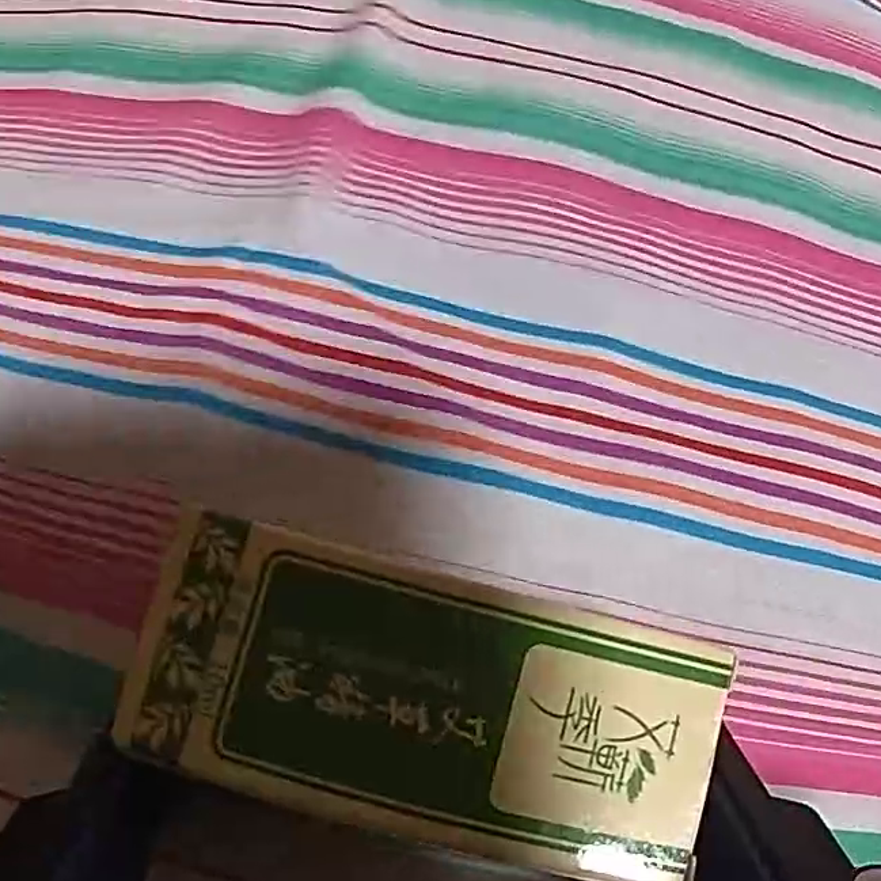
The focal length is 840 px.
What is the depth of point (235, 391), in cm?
15.0
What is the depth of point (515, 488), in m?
0.14
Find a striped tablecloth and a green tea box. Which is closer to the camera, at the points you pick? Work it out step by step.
Striped tablecloth: at (554, 193), depth: about 16.9 cm
Green tea box: at (432, 721), depth: about 9.0 cm
Depths: 9.0 < 16.9
Answer: green tea box
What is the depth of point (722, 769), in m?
0.09
